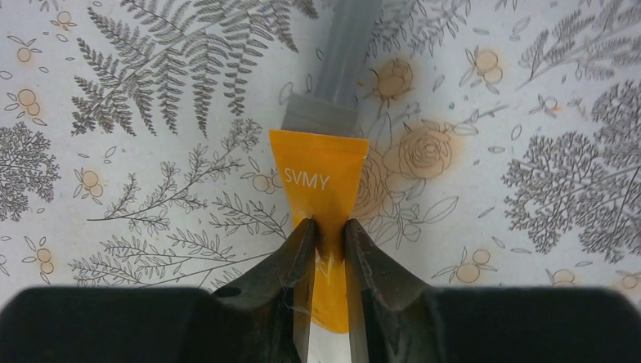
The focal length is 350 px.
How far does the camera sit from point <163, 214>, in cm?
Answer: 20.6
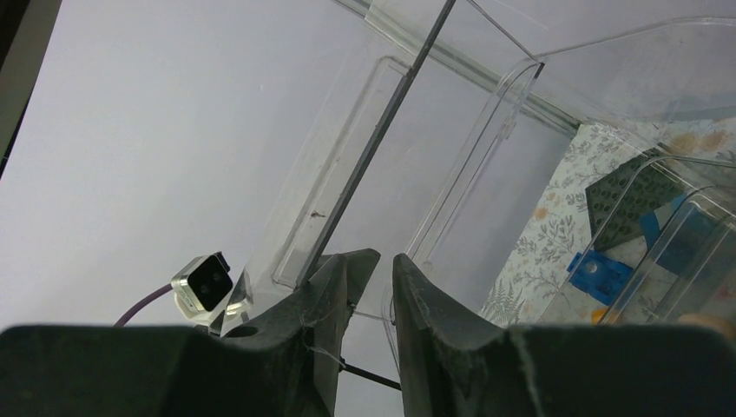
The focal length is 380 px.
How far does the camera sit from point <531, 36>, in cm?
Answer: 54.1
